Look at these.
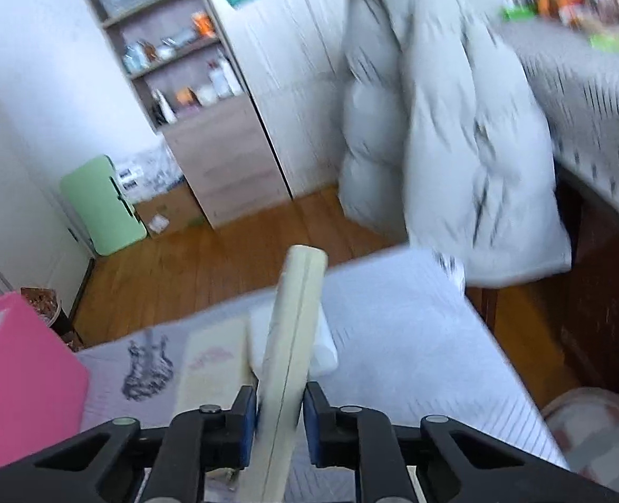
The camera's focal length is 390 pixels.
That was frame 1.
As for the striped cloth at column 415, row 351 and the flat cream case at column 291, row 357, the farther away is the striped cloth.
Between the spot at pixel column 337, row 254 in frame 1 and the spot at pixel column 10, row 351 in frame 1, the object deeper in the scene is the spot at pixel column 337, row 254 in frame 1.
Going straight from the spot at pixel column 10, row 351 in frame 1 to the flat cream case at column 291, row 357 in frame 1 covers twenty-one centimetres.
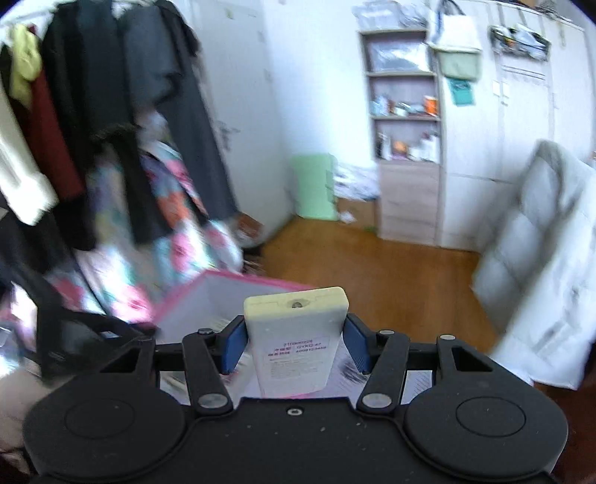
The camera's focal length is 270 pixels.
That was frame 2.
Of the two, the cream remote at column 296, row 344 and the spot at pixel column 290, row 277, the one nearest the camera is the cream remote at column 296, row 344.
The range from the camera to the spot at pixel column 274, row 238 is two hundred thirty centimetres.
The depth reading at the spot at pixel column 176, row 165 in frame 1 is one hundred ninety-seven centimetres.
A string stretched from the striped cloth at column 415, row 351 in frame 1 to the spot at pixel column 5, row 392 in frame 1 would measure twenty-six centimetres.
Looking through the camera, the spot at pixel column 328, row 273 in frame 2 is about one hundred seventy-nine centimetres away.
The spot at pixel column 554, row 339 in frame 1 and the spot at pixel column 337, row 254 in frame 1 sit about eighty-eight centimetres from each other.
